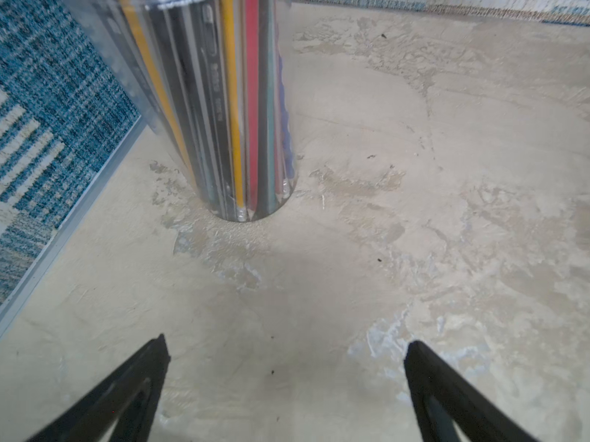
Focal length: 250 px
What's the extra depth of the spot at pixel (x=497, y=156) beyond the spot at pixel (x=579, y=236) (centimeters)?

3.1

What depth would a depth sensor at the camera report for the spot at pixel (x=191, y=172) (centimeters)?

15.0

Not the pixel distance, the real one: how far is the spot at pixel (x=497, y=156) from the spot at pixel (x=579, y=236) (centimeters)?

7.3

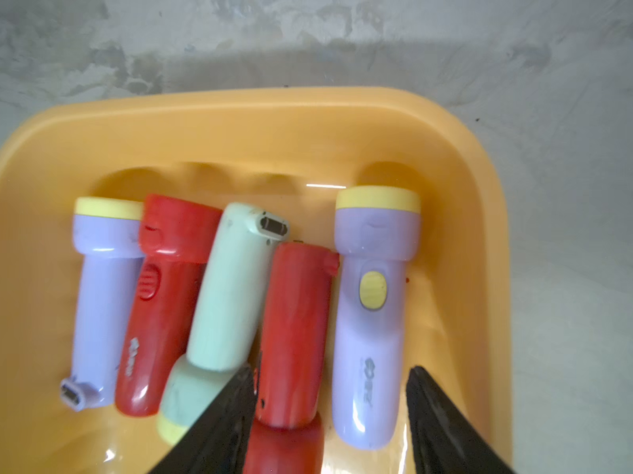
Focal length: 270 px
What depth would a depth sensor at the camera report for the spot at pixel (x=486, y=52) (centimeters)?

16.3

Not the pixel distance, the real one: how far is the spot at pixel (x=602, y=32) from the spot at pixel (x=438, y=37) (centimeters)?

9.3

